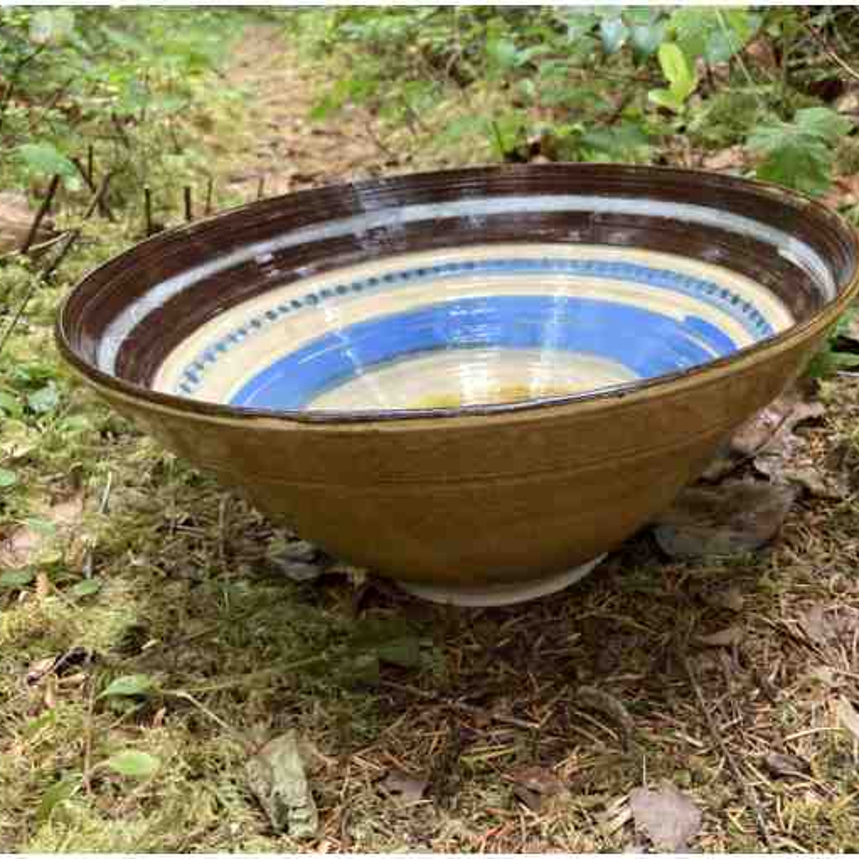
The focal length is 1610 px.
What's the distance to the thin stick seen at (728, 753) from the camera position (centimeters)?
51.6
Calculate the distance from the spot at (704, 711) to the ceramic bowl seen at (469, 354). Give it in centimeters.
18.7
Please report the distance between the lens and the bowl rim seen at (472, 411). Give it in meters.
0.445
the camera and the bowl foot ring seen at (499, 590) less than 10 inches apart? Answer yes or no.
No.
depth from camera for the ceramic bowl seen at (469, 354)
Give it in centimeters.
64.3
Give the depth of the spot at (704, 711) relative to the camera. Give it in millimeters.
529
